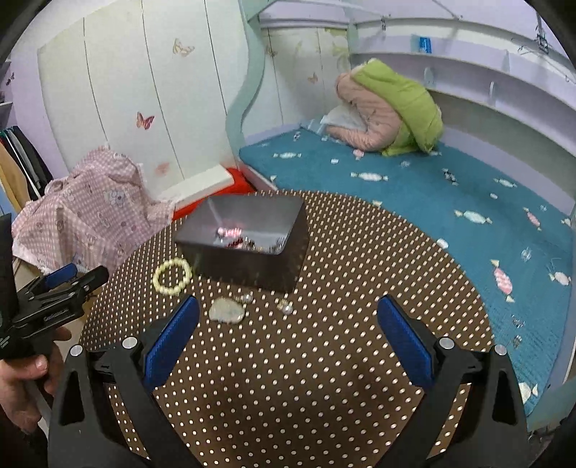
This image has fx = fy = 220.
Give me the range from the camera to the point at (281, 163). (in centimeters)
About 116.1 centimeters
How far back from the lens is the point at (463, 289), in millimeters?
About 194 millimeters
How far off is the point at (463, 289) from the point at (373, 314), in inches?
About 4.7 inches
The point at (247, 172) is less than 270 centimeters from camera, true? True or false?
True
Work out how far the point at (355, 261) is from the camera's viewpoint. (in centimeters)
About 26.2 centimeters
